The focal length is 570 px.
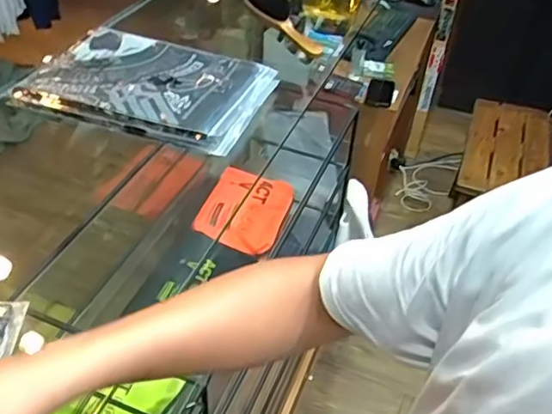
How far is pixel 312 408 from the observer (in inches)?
66.85

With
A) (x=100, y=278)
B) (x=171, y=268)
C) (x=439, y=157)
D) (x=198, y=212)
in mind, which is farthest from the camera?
(x=439, y=157)

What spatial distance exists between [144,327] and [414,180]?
2189mm

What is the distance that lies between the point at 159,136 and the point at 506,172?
1.400 meters

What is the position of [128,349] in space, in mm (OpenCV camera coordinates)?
(-106, 102, 407)

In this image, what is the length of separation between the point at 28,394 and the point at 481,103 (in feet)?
6.533

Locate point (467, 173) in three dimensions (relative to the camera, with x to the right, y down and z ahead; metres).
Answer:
(0.611, -0.109, 1.814)

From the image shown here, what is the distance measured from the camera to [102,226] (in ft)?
7.254

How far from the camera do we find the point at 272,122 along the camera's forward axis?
168.9cm

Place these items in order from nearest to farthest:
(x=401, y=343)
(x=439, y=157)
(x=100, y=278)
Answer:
(x=401, y=343) < (x=100, y=278) < (x=439, y=157)

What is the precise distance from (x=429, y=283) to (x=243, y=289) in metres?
0.165

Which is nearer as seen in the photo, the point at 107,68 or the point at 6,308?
the point at 6,308

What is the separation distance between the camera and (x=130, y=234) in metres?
2.229

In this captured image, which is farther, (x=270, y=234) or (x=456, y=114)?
(x=456, y=114)

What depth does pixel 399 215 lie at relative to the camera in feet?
7.593

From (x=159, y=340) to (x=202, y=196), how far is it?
40.50 inches

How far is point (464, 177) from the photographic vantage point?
5.893 feet

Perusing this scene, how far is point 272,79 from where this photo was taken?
806 mm

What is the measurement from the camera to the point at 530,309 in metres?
0.280

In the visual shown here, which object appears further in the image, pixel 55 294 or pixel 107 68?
pixel 55 294

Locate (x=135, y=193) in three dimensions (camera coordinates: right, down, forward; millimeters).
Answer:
(-358, -34, 1447)

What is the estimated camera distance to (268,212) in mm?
1485

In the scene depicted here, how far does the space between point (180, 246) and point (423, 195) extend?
4.602 feet
